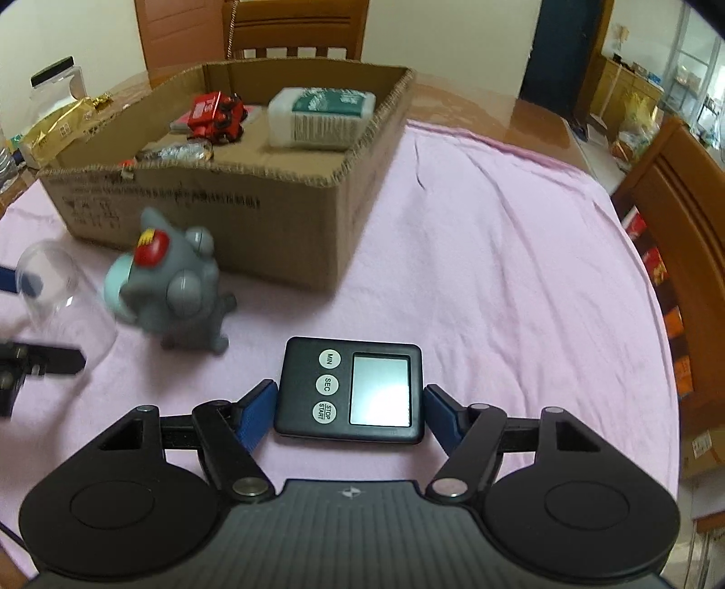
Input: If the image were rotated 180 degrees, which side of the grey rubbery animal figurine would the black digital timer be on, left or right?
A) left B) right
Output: A
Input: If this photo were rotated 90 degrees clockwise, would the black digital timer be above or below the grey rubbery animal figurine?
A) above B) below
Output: B
